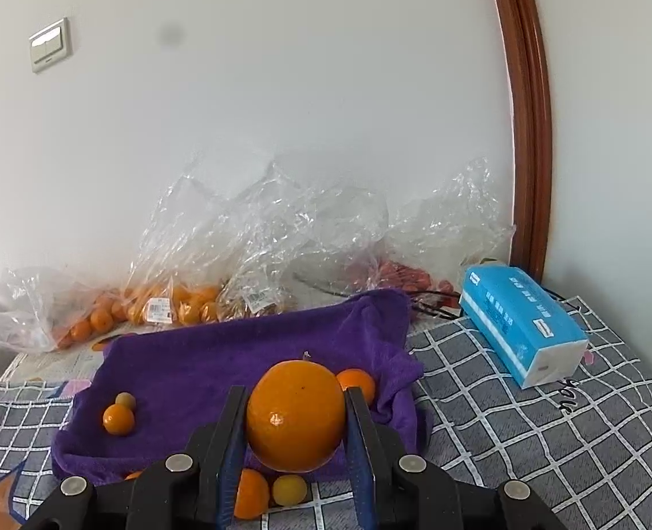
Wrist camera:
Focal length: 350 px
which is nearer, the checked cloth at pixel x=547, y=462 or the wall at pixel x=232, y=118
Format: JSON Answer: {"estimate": "checked cloth"}
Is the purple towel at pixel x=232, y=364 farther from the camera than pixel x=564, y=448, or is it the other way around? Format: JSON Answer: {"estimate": "purple towel at pixel x=232, y=364"}
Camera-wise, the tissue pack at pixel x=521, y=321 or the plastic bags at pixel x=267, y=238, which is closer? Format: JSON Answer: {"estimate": "tissue pack"}
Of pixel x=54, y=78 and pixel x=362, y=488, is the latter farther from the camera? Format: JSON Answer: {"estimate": false}
